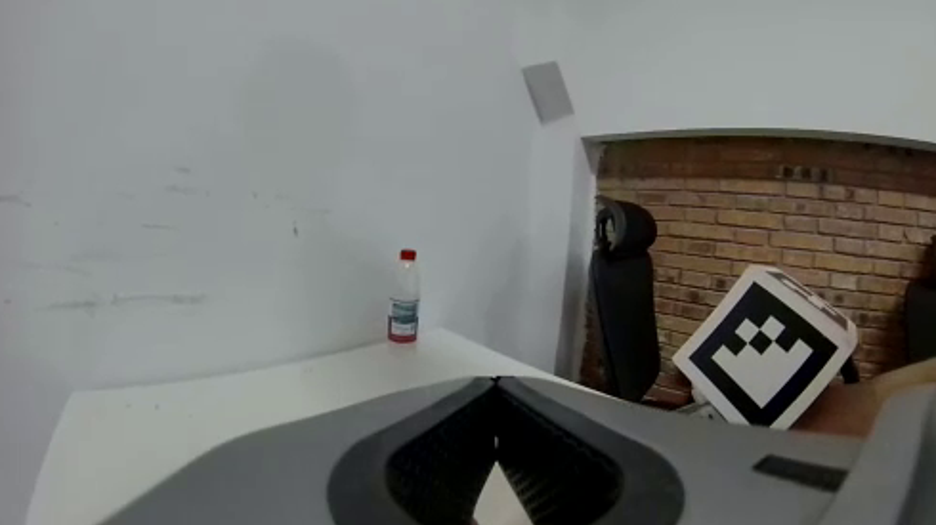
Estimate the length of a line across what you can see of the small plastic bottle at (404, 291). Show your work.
Actual span: about 19.7 cm
Edge pixels: (401, 343), (408, 251)
Apparent span = sqrt((408 - 401)^2 + (343 - 251)^2) = 92 px
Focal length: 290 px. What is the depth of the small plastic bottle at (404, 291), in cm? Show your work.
Distance = focal length * actual span / apparent span = 290 * 19.7 / 92 = 62.1 cm
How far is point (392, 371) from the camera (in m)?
0.530
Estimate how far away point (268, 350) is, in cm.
44.4
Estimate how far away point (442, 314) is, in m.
0.806
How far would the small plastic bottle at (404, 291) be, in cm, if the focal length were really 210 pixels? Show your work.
Distance = focal length * actual span / apparent span = 210 * 19.7 / 92 = 45.0 cm
